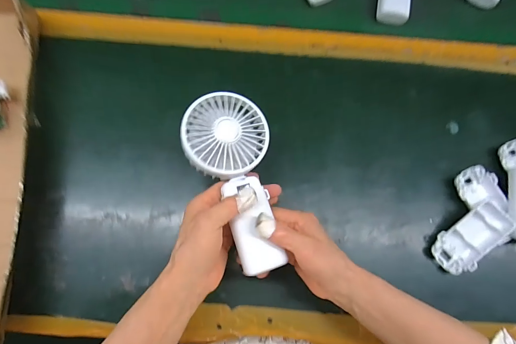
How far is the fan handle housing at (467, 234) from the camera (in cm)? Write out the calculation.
Endpoints: (440, 267), (505, 211)
True size ≈ 10.6 cm
Size in the image = √((505 − 440)² + (267 − 211)²) = 86 px
Focal length ≈ 300 px
Depth = focal length × true size ÷ size in the image = 300 × 10.6 ÷ 86 = 37.0 cm
